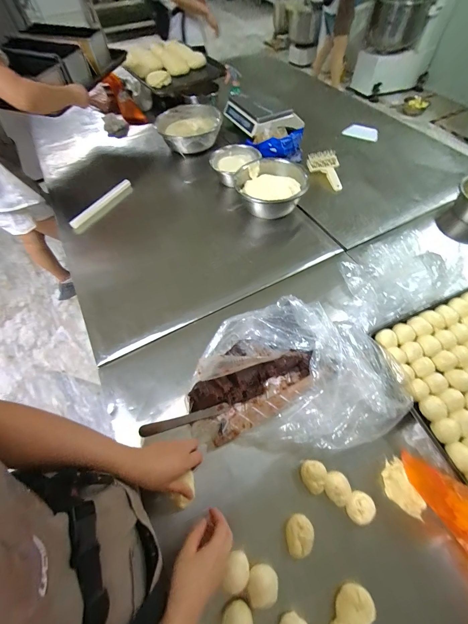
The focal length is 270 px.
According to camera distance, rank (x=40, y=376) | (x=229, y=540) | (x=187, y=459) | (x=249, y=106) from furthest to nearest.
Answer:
1. (x=40, y=376)
2. (x=249, y=106)
3. (x=187, y=459)
4. (x=229, y=540)

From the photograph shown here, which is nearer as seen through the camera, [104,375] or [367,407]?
[367,407]

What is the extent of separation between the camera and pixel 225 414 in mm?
597

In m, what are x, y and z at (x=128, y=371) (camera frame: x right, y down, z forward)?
(-0.265, 0.148, 0.667)

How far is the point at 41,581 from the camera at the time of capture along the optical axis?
216 mm

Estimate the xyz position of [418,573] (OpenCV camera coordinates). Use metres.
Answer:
(0.345, 0.489, 0.498)

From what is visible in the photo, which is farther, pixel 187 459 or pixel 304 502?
pixel 304 502

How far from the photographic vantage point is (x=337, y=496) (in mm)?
508

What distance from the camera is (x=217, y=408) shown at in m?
0.605

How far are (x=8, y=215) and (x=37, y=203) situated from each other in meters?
0.120

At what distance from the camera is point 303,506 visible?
54.7cm

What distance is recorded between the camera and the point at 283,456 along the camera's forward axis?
0.594 m

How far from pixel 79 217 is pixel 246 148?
688mm

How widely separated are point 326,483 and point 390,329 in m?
0.376

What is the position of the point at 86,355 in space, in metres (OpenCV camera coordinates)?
(-0.887, 0.261, 1.604)

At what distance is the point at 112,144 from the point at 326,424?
160.6 centimetres

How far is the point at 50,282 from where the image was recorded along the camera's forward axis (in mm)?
1908

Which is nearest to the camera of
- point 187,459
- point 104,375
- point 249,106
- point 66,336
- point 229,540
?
point 229,540

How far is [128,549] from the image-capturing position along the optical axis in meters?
0.361

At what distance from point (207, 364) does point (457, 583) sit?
1.962 ft

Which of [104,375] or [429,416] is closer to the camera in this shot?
[429,416]

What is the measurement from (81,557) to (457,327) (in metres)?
0.820

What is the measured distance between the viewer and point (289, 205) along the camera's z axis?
35.48 inches
